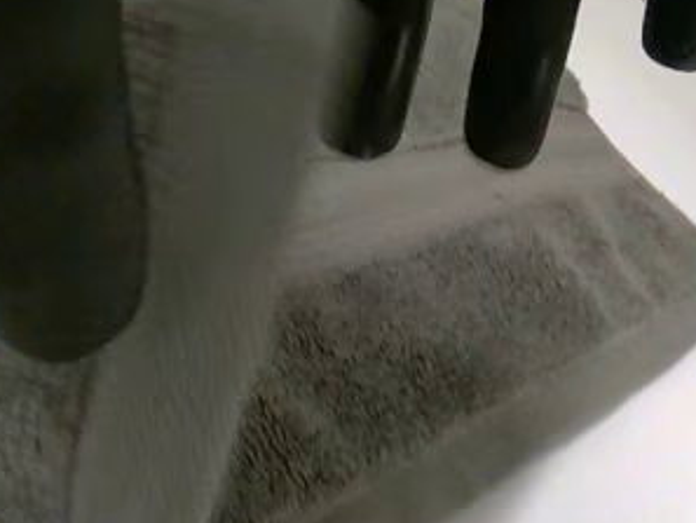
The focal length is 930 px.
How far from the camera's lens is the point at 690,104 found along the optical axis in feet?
1.739

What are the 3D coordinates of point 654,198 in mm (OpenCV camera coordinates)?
(128, -26, 379)

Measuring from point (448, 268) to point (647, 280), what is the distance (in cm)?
9.9

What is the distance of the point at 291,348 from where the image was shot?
20.5 centimetres

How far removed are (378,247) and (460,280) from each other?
0.086 feet

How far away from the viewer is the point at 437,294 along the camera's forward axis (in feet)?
0.804

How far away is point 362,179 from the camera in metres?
0.262

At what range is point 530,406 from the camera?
23.8 cm

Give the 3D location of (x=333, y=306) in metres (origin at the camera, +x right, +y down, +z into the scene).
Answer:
(-0.003, 0.011, 0.221)

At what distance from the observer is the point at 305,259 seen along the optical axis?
22.7 centimetres

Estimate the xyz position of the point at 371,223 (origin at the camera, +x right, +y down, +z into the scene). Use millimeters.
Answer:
(7, -10, 249)

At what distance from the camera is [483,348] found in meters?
0.241

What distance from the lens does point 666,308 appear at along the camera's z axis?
1.025ft

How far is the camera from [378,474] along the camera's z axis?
0.642 feet

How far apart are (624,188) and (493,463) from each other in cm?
17.3

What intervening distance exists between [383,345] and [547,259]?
3.27 inches
